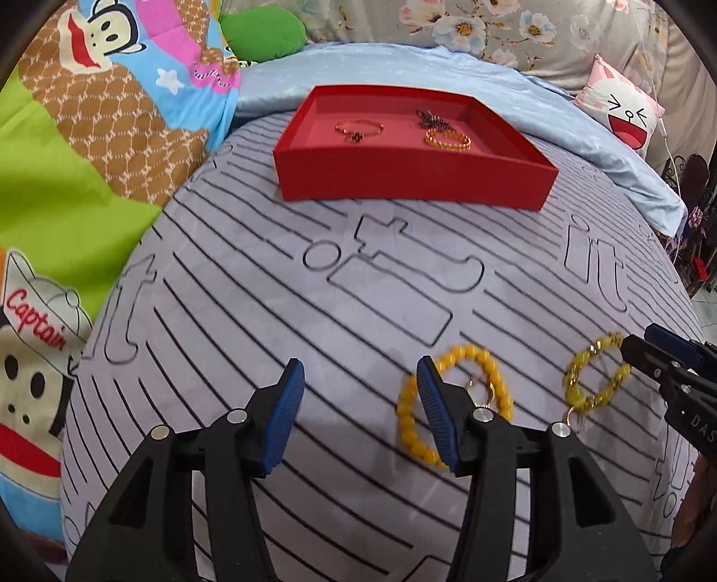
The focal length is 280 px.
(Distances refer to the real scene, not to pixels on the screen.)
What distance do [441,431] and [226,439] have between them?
0.066 metres

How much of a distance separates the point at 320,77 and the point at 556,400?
55.4cm

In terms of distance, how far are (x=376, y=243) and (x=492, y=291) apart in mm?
85

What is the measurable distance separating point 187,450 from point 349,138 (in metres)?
0.325

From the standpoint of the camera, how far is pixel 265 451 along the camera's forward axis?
6.5cm

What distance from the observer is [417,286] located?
167 mm

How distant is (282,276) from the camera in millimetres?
170

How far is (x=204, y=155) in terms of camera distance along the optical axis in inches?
11.89

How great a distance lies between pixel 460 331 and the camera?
0.489 feet

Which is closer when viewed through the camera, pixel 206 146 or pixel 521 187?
pixel 521 187

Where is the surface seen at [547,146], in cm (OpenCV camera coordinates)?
(31.8, -24.3, 33.6)

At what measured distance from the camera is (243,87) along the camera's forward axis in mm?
372

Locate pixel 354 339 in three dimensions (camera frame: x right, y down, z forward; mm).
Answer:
(-2, 26, 146)

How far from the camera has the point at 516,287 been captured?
6.57 inches

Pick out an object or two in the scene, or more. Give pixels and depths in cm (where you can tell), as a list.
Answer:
- red tray (412, 184): 20.2 cm
- thin gold bangle (359, 128)
- round-bead yellow bracelet (489, 372)
- striped grey bed cover (251, 314): 15.4 cm
- thick gold bangle (448, 141)

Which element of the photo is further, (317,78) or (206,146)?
(317,78)

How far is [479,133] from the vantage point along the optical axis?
0.313m

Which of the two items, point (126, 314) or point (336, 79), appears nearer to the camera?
point (126, 314)
